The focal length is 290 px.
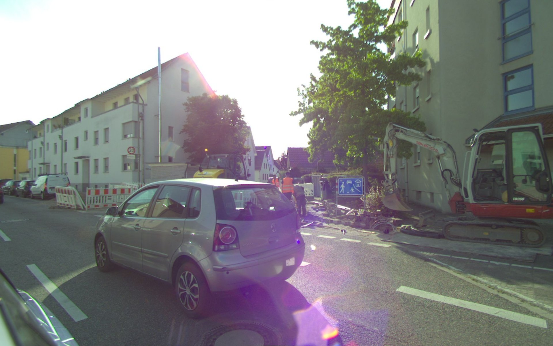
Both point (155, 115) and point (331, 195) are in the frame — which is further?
point (155, 115)

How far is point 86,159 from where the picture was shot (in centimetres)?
3026

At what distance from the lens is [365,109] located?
12.8 meters

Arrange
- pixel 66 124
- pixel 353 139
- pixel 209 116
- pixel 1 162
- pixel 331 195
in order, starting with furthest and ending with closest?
pixel 1 162 → pixel 66 124 → pixel 209 116 → pixel 331 195 → pixel 353 139

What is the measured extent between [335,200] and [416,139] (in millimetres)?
8153

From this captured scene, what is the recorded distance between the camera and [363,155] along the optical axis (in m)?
14.5

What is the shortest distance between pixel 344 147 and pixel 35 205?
20904 millimetres

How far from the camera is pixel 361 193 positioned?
10.2 metres

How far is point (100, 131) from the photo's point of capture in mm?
28133

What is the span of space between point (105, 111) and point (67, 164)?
9.08m

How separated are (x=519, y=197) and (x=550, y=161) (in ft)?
2.77

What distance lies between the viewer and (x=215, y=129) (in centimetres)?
2440

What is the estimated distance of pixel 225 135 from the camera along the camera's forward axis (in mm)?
25057

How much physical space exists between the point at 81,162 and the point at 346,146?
29746 mm

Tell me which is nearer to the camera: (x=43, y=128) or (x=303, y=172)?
(x=303, y=172)

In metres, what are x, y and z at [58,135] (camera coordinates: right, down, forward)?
(-27.24, -4.50, 36.54)

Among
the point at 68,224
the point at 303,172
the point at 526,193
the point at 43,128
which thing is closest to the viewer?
the point at 526,193

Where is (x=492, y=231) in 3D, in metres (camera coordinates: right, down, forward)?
(4.88, 1.28, 6.36)

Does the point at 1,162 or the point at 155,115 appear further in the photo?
the point at 1,162

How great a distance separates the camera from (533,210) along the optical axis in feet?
19.2

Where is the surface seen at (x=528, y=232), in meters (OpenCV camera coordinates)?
(5.98, 1.36, 6.69)

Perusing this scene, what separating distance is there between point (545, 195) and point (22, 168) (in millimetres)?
70582

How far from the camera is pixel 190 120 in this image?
27094 millimetres
